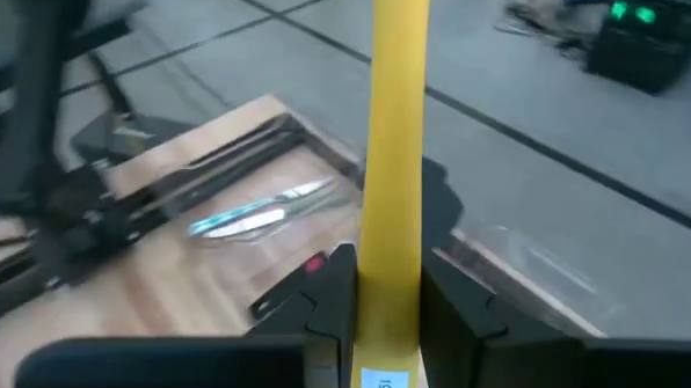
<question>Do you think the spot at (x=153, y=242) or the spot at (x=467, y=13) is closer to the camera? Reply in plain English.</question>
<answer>Of the spot at (x=467, y=13) and the spot at (x=153, y=242), the one nearer the lens is the spot at (x=153, y=242).</answer>
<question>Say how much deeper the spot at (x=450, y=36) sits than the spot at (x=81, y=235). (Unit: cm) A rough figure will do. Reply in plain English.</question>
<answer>From the viewpoint, the spot at (x=450, y=36) is farther than the spot at (x=81, y=235) by approximately 238 centimeters.</answer>
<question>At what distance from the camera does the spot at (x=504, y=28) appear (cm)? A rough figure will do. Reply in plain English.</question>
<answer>The distance between the camera and the spot at (x=504, y=28) comes out to 295 centimeters.</answer>
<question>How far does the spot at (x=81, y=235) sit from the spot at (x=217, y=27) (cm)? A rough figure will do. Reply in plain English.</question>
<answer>The spot at (x=81, y=235) lies at a distance from the spot at (x=217, y=27) of about 292 centimeters.</answer>
